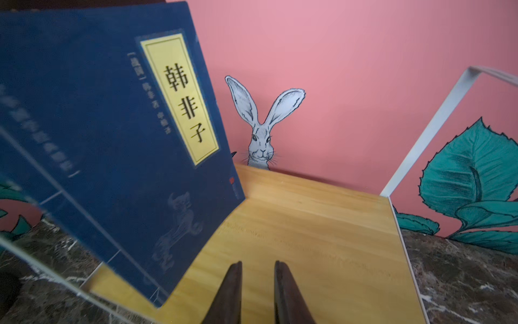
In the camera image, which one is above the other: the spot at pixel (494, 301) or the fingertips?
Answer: the fingertips
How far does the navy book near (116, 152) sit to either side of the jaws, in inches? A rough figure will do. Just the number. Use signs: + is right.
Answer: -3
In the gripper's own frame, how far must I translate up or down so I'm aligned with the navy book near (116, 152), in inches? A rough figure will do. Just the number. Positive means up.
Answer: 2
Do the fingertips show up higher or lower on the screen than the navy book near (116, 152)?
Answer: lower
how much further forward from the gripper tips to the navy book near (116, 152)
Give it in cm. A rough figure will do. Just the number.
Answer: 4
